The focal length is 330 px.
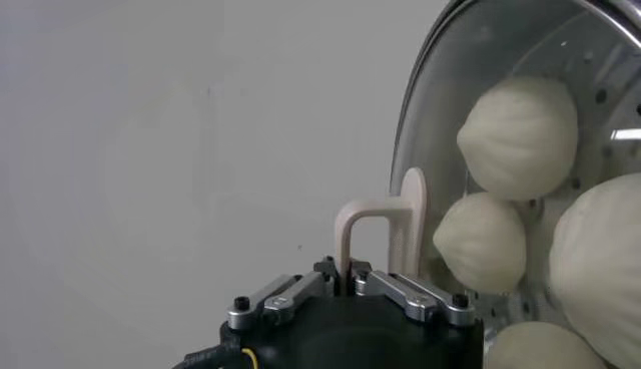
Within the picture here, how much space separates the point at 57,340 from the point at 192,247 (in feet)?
0.85

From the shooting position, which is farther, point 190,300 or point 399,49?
point 190,300

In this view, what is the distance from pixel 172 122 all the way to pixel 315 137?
0.21 m

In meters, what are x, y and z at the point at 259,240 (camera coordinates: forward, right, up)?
(0.498, -0.092, -0.075)

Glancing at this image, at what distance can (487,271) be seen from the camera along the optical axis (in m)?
0.23

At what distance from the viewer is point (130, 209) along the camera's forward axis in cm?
48.9

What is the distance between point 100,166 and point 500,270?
20.61 inches

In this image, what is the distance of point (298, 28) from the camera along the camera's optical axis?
469 mm

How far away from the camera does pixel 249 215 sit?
0.49 metres

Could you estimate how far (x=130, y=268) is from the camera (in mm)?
498

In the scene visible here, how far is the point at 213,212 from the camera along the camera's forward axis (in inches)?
19.43

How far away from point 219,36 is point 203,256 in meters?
0.32

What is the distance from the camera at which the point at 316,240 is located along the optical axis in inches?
19.64

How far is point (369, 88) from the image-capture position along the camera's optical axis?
0.48m

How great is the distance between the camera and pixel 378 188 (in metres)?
0.49

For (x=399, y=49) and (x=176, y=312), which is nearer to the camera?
(x=399, y=49)

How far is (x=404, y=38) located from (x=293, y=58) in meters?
0.16

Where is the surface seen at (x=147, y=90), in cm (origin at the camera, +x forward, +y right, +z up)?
(47.4, -25.0, 14.3)

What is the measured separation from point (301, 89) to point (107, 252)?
37.9 centimetres

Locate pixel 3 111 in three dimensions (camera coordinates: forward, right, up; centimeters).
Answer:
(47.2, -45.6, 11.2)
